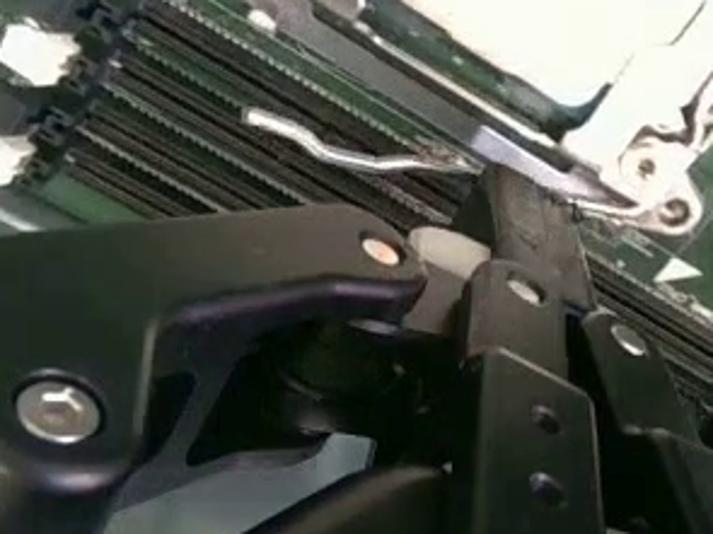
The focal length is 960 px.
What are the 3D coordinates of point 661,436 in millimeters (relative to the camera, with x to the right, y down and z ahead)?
(33, 18, 101)

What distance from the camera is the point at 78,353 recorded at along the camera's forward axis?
0.081 meters

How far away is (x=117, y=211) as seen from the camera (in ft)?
0.606

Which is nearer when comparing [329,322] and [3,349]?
[3,349]

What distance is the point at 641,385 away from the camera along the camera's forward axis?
116mm

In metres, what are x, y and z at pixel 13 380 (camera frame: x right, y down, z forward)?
(-0.026, 0.009, 0.076)

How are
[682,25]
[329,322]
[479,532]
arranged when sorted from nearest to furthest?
[479,532], [329,322], [682,25]

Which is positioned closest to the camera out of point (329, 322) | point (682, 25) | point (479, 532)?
point (479, 532)

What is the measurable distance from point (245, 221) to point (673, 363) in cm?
11.1

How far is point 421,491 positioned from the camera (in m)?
0.088

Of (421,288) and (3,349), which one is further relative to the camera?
(421,288)

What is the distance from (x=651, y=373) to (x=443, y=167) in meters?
0.065

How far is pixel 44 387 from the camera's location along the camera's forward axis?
76 millimetres

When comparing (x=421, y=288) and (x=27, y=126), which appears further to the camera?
(x=27, y=126)

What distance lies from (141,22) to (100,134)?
0.075 feet

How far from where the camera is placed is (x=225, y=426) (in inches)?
4.40

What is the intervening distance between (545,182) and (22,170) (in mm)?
91

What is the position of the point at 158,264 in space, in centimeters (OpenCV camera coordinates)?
(-1.9, 0.0, 9.6)

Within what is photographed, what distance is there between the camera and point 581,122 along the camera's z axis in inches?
6.34

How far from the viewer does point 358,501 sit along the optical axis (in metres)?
0.085

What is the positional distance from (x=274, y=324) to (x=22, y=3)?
0.080 metres

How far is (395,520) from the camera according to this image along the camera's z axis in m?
0.084

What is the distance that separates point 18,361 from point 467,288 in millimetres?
61
